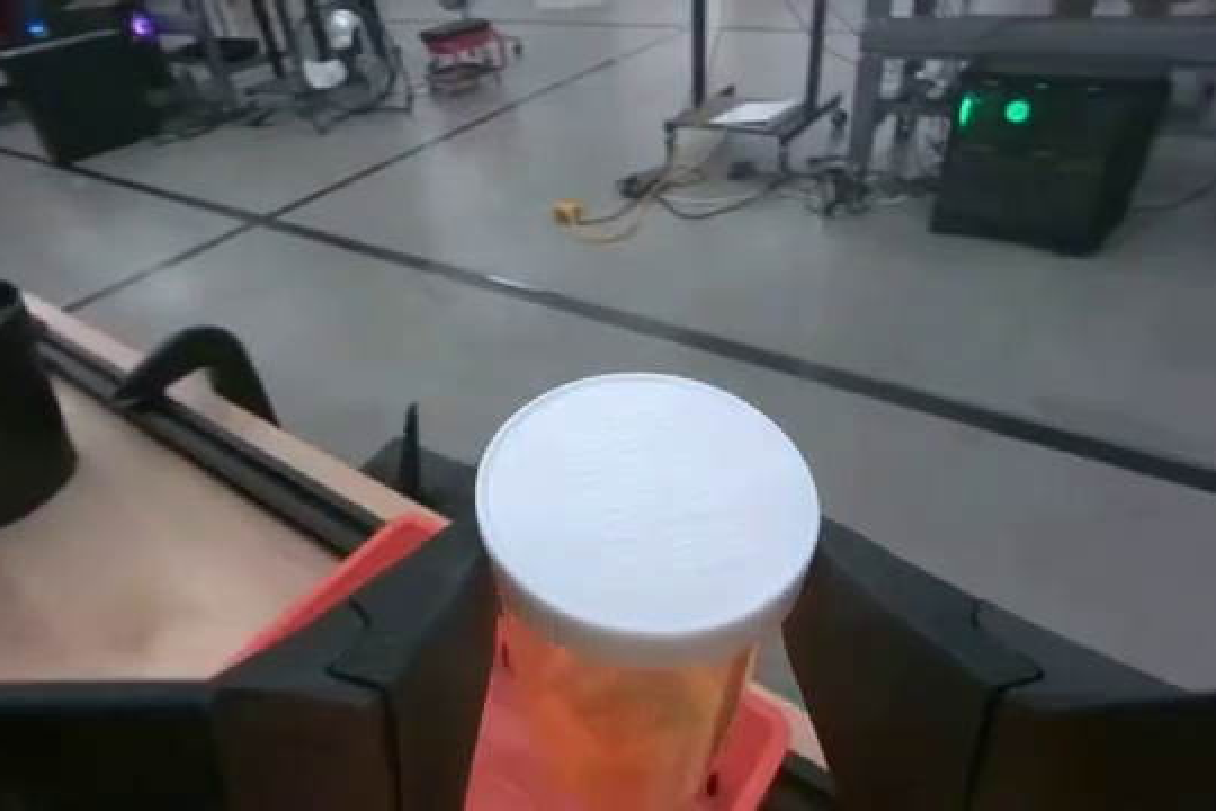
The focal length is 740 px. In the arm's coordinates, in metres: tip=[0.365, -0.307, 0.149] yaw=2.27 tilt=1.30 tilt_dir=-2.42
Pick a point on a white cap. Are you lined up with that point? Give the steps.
White cap: at (647, 505)
Going straight down, the gripper lands at: (637, 534)
Error right in the picture ≈ 0.001 m
Error up in the picture ≈ -0.011 m (measured parallel to the ground, though from here the point appears above the landing spot)
Picture right, in the arm's axes = (cos(yaw), sin(yaw)) = (cos(2.27), sin(2.27)) = (-0.644, 0.765)
Picture up, in the arm's axes = (-sin(yaw), cos(yaw)) = (-0.765, -0.644)
Move = error right × picture right + error up × picture up = 0.001 × (-0.644, 0.765) + (-0.011) × (-0.765, -0.644) = (0.008, 0.008) m
New position = tip + move = (0.365, -0.307) + (0.008, 0.008) = (0.373, -0.299) m
Distance to move = √(0.008² + 0.008²) = 0.011 m
Lined up (within 0.02 m)? 0.011 < 0.02, so yes
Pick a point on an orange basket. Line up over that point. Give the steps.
Orange basket: at (507, 778)
Going straight down, the gripper lands at: (637, 534)
Error right in the picture ≈ -0.042 m
Error up in the picture ≈ 0.045 m (measured parallel to the ground, though from here the point appears below the landing spot)
Picture right, in the arm's axes = (cos(yaw), sin(yaw)) = (cos(2.27), sin(2.27)) = (-0.644, 0.765)
Picture up, in the arm's axes = (-sin(yaw), cos(yaw)) = (-0.765, -0.644)
Move = error right × picture right + error up × picture up = -0.042 × (-0.644, 0.765) + 0.045 × (-0.765, -0.644) = (-0.007, -0.061) m
New position = tip + move = (0.365, -0.307) + (-0.007, -0.061) = (0.358, -0.368) m
Distance to move = √((-0.007)² + (-0.061)²) = 0.061 m
Lined up before moving (within 0.02 m)? 0.061 ≥ 0.02, so no
